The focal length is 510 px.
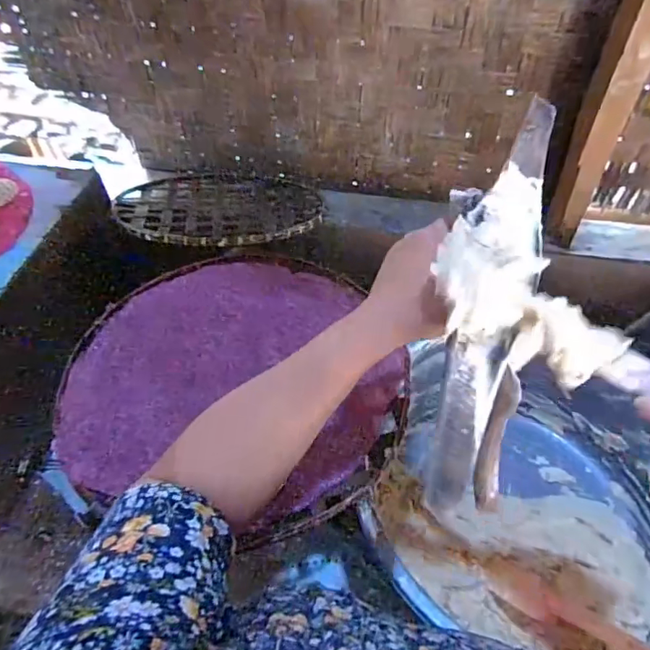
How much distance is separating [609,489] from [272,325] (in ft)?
1.684

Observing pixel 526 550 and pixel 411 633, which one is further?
pixel 526 550

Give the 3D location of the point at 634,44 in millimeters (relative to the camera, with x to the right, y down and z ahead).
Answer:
(373, -338, 612)

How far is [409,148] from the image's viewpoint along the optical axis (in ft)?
2.932

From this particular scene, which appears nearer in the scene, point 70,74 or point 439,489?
point 439,489

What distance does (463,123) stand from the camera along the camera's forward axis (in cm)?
84.4

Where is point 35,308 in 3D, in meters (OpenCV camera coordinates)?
(-0.372, -0.021, 0.669)

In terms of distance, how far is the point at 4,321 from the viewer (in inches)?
25.20

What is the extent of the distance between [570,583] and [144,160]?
3.265 feet

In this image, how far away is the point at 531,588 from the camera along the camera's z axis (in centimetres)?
54.3

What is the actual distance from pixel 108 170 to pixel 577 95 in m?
0.902

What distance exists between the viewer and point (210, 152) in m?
0.996

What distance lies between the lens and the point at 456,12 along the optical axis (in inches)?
27.63

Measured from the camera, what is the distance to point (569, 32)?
69.5 centimetres

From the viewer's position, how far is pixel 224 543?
0.324 meters

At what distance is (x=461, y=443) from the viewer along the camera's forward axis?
278 millimetres

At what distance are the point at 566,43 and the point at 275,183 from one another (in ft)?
1.747

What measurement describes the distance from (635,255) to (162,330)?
0.777 metres

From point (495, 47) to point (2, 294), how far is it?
2.436 ft

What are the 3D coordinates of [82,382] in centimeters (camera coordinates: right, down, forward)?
(-26.8, 6.3, 57.5)

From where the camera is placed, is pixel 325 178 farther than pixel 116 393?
Yes

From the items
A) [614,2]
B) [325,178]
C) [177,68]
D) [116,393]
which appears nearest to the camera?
[116,393]

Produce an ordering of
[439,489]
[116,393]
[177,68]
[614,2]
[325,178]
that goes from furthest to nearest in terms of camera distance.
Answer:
[325,178]
[177,68]
[614,2]
[116,393]
[439,489]
